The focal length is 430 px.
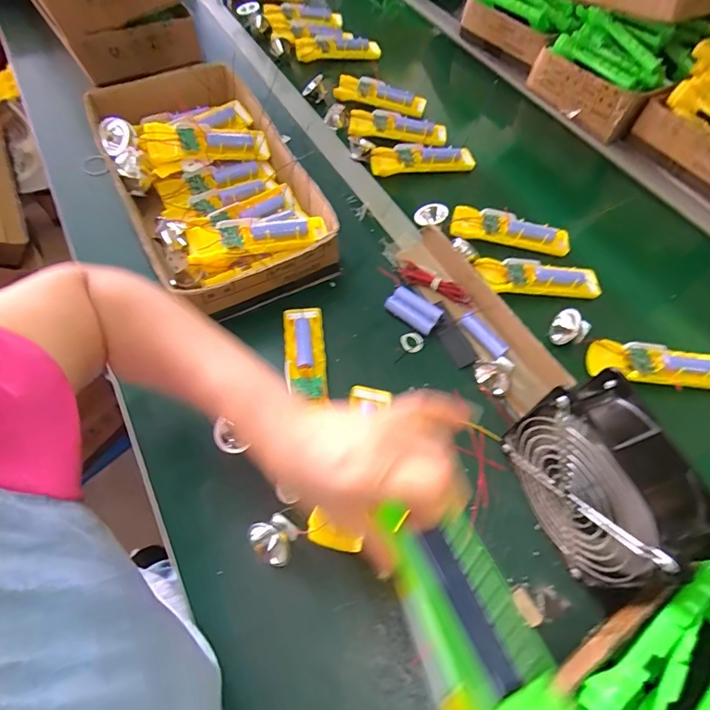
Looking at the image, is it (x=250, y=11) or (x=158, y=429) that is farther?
(x=250, y=11)

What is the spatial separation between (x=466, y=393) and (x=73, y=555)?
390mm

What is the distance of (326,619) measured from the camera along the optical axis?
0.379 m

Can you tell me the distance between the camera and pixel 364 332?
523mm

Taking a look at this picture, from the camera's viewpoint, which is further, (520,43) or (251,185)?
(520,43)

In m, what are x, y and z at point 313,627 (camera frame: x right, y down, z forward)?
(-0.036, 0.239, 0.376)

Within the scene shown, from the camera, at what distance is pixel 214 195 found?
0.579 m

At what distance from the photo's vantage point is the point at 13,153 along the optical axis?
75.0 cm

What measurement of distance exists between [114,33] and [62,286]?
0.634 m

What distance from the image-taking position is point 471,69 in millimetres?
988

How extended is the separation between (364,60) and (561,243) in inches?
22.39

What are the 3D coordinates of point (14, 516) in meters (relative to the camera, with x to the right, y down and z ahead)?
(-0.160, 0.076, 0.202)

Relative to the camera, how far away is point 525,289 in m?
0.560

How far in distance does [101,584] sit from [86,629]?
2.3 cm

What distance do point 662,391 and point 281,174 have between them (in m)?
0.567

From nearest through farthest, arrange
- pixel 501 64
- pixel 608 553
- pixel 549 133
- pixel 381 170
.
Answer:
pixel 608 553 → pixel 381 170 → pixel 549 133 → pixel 501 64

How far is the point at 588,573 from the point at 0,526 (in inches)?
16.76

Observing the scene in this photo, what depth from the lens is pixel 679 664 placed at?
0.919ft

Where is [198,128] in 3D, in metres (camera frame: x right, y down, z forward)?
(-0.213, -0.309, 0.586)

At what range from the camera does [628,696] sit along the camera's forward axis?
27.8 centimetres

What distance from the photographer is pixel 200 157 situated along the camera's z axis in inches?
23.10

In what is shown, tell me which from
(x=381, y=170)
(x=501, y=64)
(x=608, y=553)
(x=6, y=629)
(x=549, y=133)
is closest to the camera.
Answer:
(x=6, y=629)

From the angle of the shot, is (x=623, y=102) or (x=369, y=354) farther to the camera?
(x=623, y=102)
